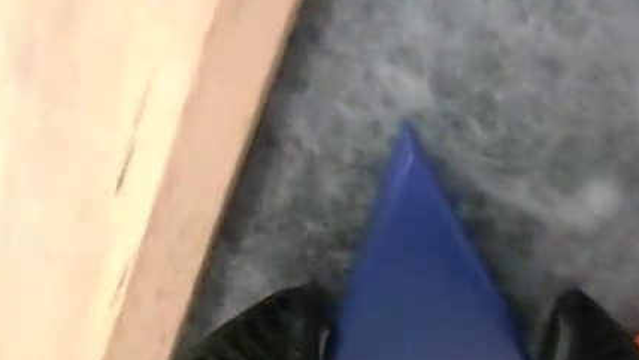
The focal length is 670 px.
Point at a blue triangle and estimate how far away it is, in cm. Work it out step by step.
Location: (426, 336)
Edges: (344, 291), (522, 352)
Size in the image = √((522 − 344)² + (352 − 291)²) = 188 px
Actual size ≈ 3.3 cm
Depth = focal length × actual size ÷ size in the image = 670 × 3.3 ÷ 188 = 11.8 cm
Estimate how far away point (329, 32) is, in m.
0.10
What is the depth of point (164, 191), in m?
0.10
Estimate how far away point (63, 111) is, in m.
0.10
